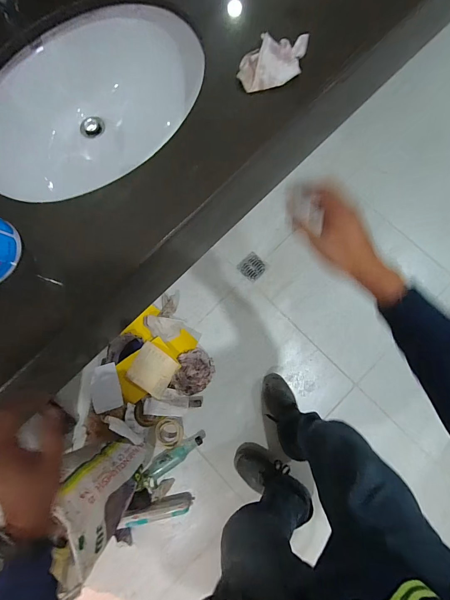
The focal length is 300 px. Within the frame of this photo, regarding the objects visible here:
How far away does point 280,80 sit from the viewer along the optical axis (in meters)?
0.48

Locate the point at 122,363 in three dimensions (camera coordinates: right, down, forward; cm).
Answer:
(-40.3, 24.7, 119.0)

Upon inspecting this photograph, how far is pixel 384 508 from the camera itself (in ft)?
1.65

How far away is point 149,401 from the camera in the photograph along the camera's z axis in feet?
3.80

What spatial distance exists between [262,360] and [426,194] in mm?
1418

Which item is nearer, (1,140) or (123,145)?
(1,140)

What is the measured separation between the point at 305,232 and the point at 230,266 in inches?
34.39

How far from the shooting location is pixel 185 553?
1.10 metres

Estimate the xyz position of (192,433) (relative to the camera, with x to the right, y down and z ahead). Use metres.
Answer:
(-0.125, 0.512, 1.162)

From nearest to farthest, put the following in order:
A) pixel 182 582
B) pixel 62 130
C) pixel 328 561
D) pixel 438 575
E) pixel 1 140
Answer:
pixel 438 575, pixel 328 561, pixel 1 140, pixel 62 130, pixel 182 582

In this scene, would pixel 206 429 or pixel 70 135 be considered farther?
pixel 206 429

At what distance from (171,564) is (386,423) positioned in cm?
94.1

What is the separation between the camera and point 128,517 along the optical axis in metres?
1.10

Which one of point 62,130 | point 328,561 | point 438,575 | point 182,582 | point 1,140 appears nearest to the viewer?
point 438,575

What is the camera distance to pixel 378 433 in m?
1.16

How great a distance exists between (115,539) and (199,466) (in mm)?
383

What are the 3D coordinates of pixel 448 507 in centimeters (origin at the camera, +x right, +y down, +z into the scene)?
(72.1, 66.8, 97.9)

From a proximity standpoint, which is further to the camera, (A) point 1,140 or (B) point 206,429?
(B) point 206,429

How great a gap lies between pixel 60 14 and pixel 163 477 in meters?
1.34

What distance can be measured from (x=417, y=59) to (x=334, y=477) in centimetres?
207.0

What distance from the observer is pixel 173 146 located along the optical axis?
1.583 ft

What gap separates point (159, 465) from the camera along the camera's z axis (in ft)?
3.76

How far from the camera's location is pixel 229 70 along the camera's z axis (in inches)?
19.45
